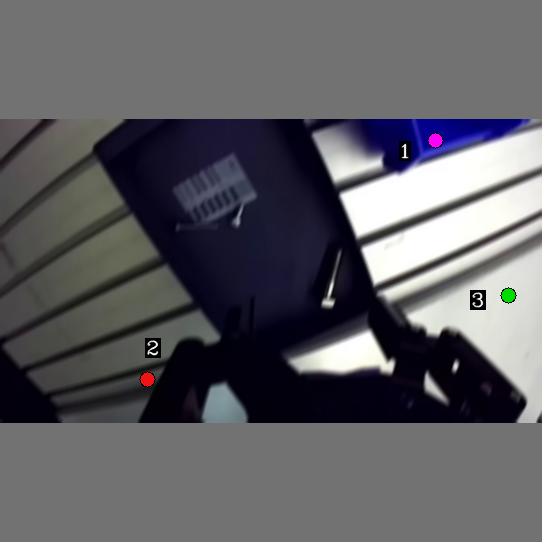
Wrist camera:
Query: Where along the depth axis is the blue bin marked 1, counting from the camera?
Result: approx. 0.176 meters
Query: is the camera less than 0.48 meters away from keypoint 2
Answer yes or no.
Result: yes
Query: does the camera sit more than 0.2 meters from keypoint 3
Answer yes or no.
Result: yes
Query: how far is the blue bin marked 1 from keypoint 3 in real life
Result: approx. 0.215 meters
